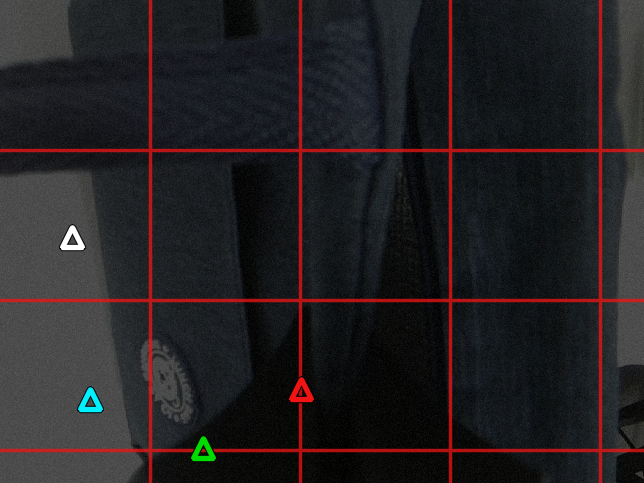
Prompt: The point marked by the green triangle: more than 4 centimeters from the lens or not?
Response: Yes.

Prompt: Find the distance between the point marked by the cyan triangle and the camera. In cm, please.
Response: 29.3

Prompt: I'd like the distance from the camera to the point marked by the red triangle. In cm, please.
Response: 8.2

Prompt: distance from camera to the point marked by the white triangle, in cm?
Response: 27.8

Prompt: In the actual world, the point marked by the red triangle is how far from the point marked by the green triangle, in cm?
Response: 2.2

